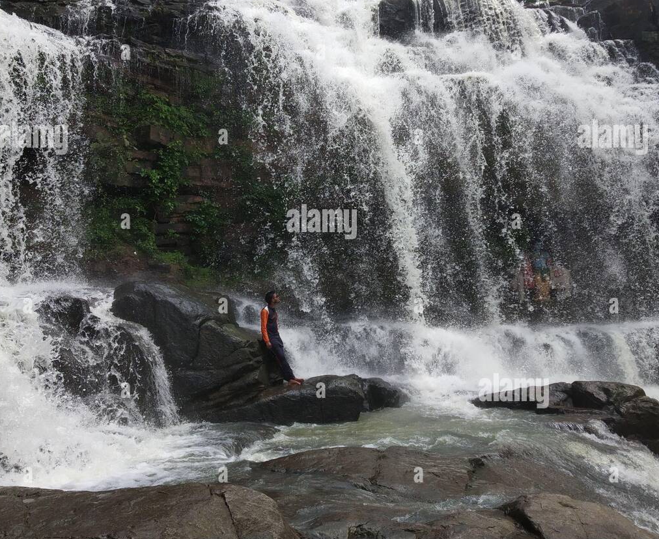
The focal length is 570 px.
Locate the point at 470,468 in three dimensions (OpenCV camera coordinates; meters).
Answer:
(1.40, 1.98, 5.77)

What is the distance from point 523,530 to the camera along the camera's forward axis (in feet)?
12.5

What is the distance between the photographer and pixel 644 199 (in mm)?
14503

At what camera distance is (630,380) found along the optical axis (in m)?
11.2

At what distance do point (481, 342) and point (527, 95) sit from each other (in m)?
7.18

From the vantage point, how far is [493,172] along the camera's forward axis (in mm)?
14289

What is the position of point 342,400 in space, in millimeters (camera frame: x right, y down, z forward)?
(190, 1890, 8298)

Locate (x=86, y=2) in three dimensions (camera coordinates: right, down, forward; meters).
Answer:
(-5.90, -6.47, 13.60)

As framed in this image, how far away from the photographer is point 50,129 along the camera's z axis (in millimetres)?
11405

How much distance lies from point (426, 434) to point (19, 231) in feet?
27.5

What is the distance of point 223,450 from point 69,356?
247cm

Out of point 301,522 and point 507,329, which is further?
point 507,329

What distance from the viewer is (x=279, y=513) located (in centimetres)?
376

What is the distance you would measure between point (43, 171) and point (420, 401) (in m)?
8.54

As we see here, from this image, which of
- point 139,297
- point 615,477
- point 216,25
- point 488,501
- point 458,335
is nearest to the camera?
point 488,501

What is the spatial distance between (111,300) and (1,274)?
9.09 ft

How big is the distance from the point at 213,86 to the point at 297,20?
3720 mm

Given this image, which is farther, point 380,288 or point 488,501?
point 380,288

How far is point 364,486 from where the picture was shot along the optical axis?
523 centimetres

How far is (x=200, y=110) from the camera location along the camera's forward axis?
1386cm

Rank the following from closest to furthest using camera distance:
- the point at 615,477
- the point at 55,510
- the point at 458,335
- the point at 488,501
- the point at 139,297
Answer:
1. the point at 55,510
2. the point at 488,501
3. the point at 615,477
4. the point at 139,297
5. the point at 458,335

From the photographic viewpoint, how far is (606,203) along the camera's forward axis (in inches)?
570

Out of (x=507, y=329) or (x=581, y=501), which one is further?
(x=507, y=329)
